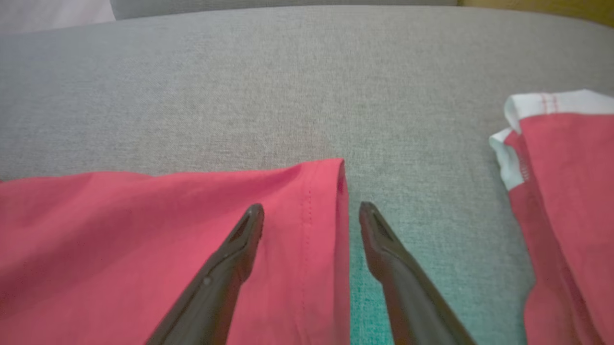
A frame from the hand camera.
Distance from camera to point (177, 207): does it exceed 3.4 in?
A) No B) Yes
B)
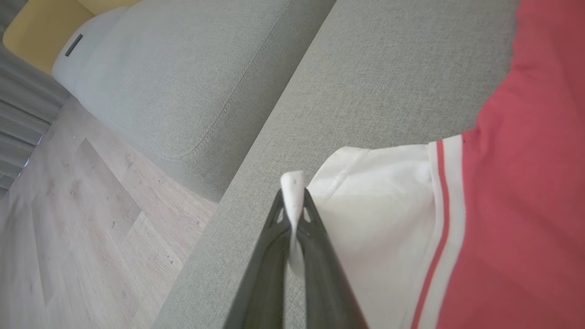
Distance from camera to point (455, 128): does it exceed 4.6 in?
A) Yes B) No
A)
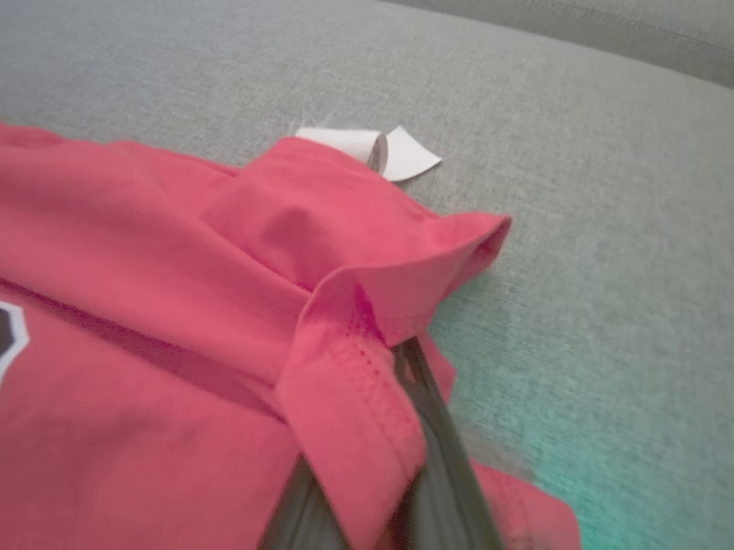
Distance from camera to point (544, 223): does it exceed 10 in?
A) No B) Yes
A)
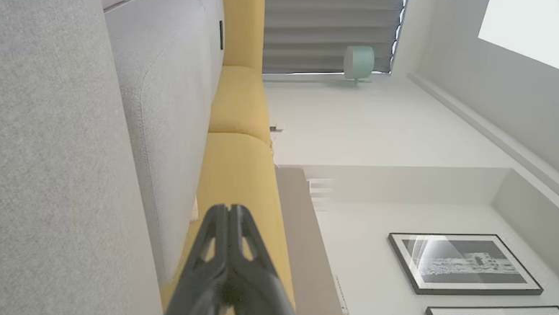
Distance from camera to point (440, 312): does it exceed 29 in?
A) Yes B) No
A)
